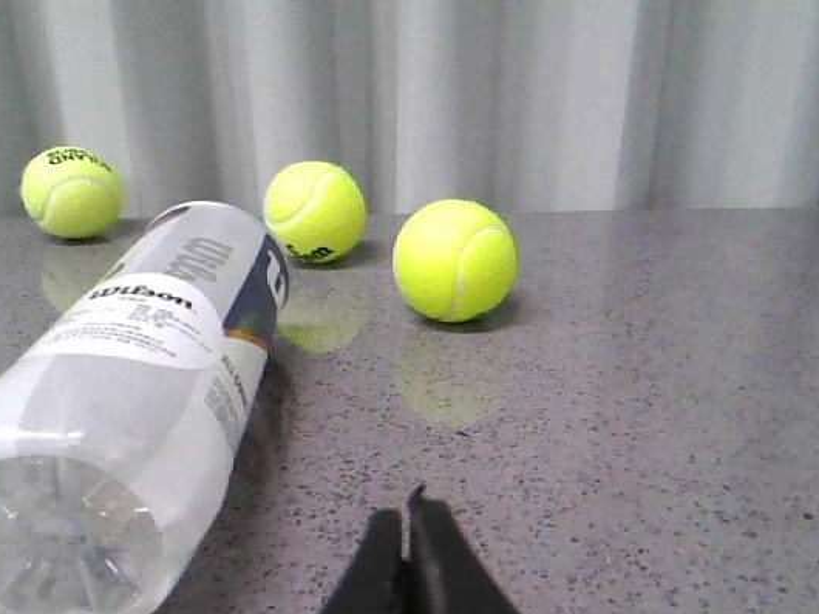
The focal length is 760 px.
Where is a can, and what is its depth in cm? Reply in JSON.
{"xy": [125, 409], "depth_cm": 20.9}
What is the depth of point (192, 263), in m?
0.292
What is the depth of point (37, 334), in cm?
41.5
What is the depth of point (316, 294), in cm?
46.7
